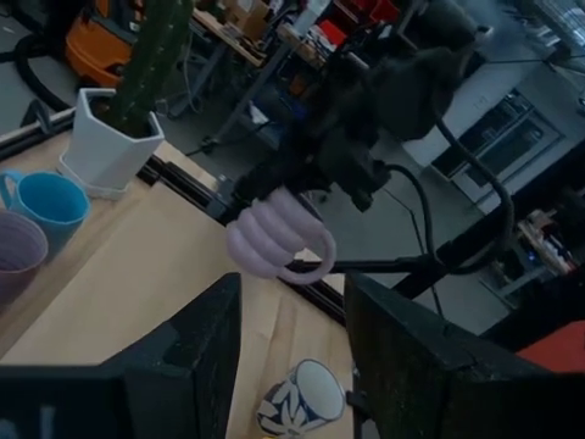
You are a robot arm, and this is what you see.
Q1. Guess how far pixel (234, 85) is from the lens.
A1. 3521 mm

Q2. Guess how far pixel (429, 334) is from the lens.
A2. 71 mm

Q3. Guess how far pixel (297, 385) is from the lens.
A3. 520 mm

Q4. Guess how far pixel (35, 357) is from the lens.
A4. 290 mm

